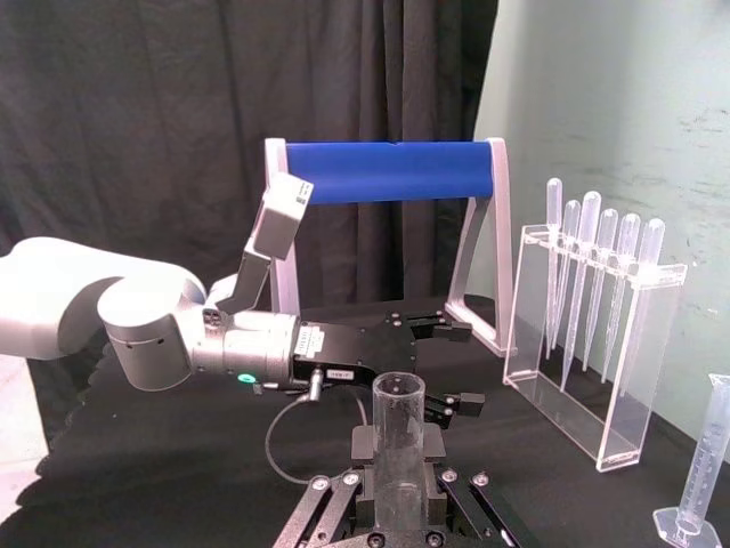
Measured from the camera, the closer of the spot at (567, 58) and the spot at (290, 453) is the spot at (290, 453).
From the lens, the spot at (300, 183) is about 11 in away.
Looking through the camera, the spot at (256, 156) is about 45 in away.
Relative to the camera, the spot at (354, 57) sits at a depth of 40 in.
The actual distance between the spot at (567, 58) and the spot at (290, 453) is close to 38 in.
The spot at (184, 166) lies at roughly 44 in from the camera.
